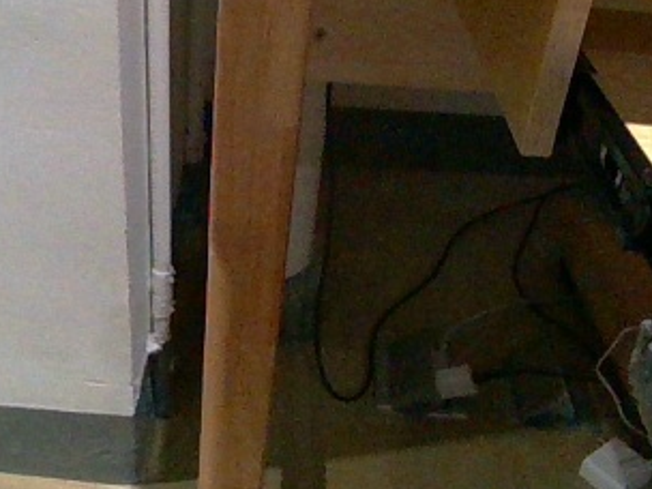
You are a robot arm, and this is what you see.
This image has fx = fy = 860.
The z-distance from the camera to the desk leg at [247, 286] is 43.5 centimetres.
The z-distance from the camera to the white adapter at [616, 470] is 107.2 centimetres.
The z-distance from the camera to the surface at [391, 374] is 118.0 centimetres.
